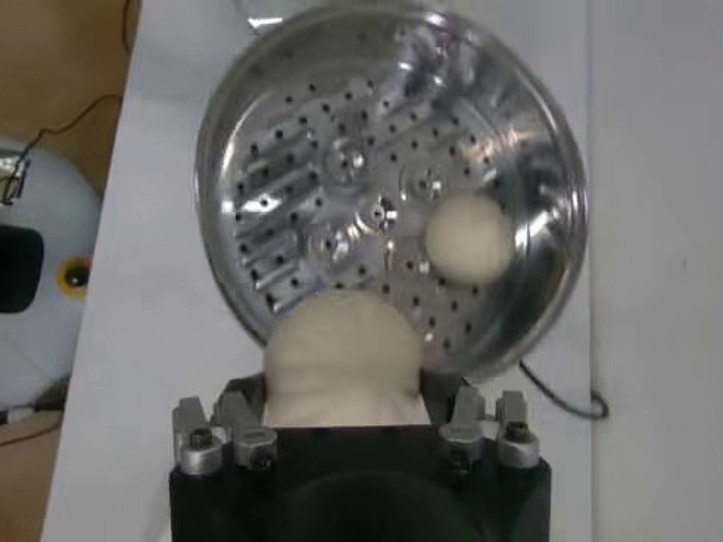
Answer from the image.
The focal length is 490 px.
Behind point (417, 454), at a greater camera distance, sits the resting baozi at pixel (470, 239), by 249 mm.
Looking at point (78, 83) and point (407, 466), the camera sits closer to point (407, 466).
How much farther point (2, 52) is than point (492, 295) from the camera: 831 mm.
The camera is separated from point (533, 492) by 136 mm.
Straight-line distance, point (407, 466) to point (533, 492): 36 mm.
